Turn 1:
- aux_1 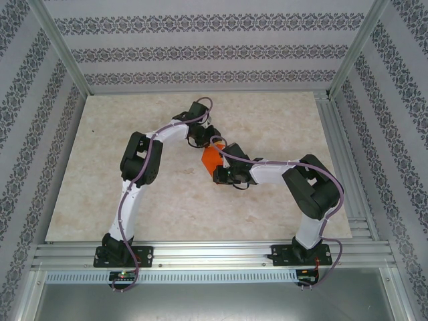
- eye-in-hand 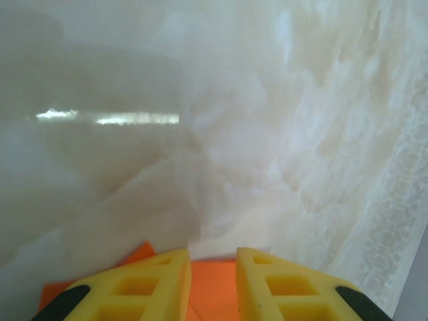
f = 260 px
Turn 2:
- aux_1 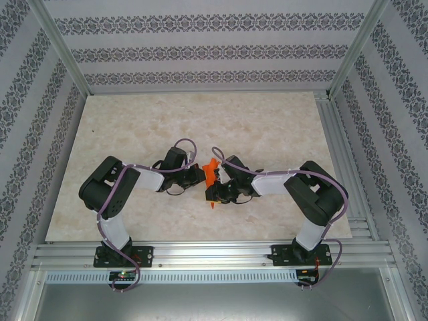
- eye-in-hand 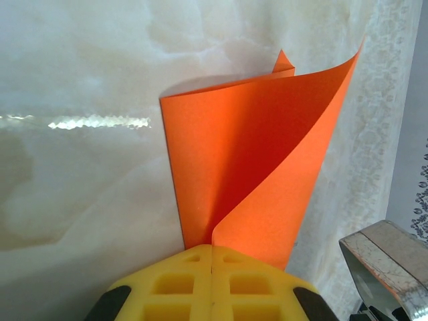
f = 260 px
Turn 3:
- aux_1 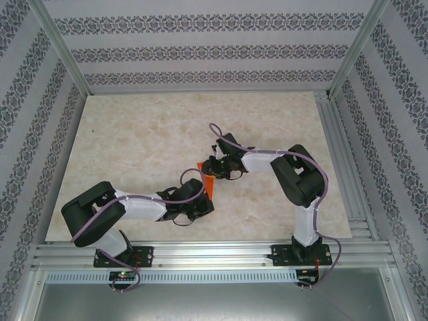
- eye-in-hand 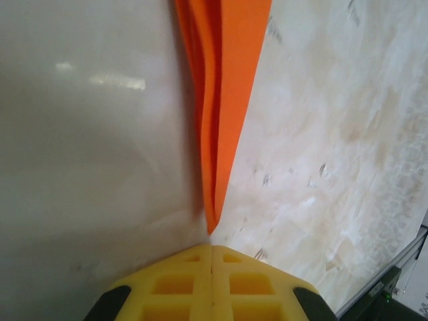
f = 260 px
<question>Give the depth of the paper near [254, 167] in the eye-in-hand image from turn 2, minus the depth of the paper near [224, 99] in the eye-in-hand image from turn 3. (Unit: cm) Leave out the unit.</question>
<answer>2.3</answer>
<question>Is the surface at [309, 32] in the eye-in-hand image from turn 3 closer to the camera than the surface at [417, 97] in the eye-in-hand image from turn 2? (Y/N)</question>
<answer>Y</answer>
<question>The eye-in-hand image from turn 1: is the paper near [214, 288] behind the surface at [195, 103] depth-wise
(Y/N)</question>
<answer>Y</answer>
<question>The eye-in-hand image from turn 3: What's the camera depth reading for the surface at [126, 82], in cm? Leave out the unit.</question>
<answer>5.9</answer>
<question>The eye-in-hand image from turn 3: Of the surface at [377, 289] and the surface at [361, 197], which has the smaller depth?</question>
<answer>surface at [361, 197]</answer>
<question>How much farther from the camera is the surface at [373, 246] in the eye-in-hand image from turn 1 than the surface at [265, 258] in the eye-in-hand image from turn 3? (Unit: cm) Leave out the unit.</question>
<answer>12.6</answer>
